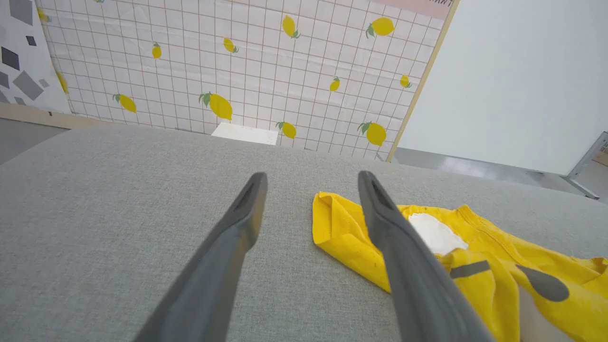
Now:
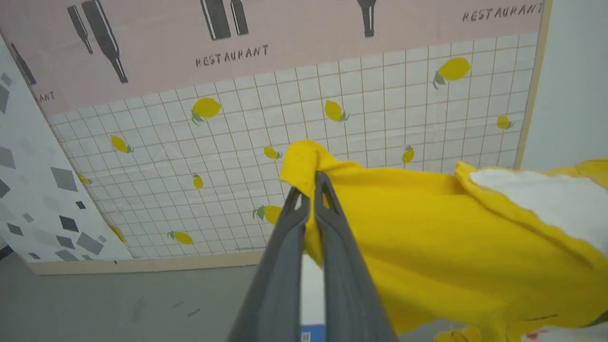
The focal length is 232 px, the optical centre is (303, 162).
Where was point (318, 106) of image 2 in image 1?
[278, 17]
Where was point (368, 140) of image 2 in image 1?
[309, 62]
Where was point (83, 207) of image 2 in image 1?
[34, 44]
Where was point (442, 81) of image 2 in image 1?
[372, 33]
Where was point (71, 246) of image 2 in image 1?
[6, 84]
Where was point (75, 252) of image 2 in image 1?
[8, 93]
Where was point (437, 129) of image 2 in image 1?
[359, 71]
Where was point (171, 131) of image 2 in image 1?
out of view
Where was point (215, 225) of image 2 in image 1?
[162, 100]
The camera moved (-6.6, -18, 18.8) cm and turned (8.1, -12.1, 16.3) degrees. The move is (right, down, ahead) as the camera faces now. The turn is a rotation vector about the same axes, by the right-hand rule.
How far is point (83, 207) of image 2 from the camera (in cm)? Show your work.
In image 1: (34, 44)
Lens distortion: too large to triangulate
Estimated depth ≈ 73.0 cm
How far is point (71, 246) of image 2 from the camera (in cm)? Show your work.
In image 1: (6, 84)
Lens distortion: too large to triangulate
Estimated depth ≈ 82.1 cm
